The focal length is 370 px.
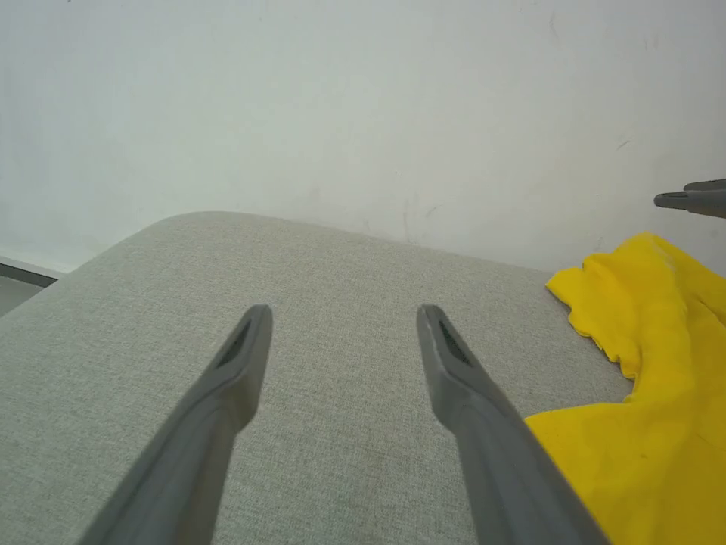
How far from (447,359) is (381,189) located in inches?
18.53

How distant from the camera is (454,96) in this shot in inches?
17.58

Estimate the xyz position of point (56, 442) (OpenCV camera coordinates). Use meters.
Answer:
(-0.159, 0.088, 0.188)

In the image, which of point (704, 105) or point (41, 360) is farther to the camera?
point (704, 105)

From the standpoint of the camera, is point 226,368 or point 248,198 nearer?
point 226,368

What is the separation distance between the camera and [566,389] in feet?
0.789

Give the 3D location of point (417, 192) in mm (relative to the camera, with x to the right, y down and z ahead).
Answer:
(75, -111, 524)

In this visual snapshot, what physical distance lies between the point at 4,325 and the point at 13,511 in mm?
173

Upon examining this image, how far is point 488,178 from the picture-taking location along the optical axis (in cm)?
49.0

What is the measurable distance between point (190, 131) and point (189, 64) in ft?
0.307

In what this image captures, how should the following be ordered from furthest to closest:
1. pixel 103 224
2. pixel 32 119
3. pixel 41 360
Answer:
pixel 103 224 > pixel 32 119 > pixel 41 360

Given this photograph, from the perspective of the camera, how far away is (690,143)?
16.27 inches

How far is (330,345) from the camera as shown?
0.836ft

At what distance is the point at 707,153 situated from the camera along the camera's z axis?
1.357 feet

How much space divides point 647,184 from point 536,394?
368 mm

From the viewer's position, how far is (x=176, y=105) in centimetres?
53.4

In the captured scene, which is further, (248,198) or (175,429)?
(248,198)

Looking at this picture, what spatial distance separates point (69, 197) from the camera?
26.88 inches

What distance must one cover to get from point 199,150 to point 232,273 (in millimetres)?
336

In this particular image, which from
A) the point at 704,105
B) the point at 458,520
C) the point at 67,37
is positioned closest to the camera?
the point at 458,520

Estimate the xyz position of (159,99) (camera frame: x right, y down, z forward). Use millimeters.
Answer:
(-300, -254, 534)

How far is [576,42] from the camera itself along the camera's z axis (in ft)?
1.277

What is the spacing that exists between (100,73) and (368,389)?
2.029ft
